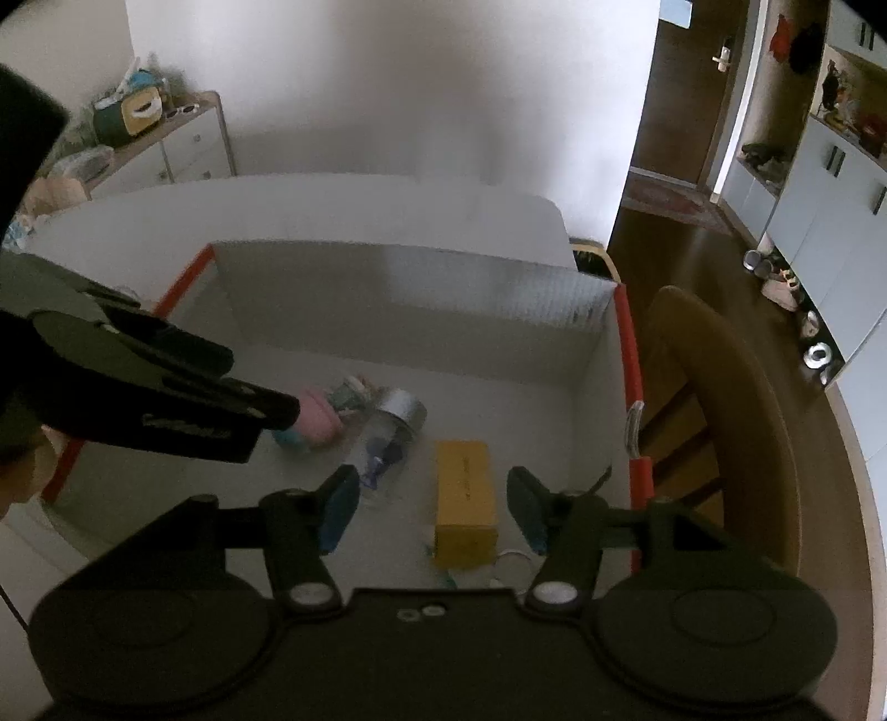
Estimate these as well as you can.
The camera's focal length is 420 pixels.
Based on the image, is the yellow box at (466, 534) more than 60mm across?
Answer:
no
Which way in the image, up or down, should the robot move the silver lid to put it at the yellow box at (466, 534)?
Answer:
down
